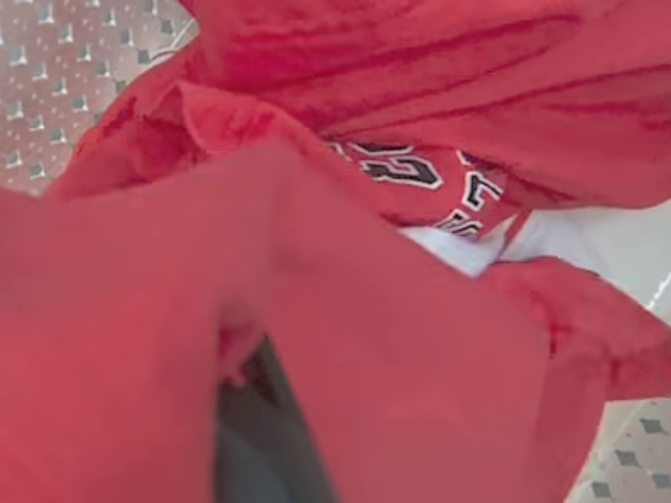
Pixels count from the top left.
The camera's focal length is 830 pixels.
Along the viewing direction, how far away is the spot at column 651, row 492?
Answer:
~23.4 centimeters
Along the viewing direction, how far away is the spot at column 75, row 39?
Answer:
~20.8 centimeters
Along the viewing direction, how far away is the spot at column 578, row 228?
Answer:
~26.4 centimeters
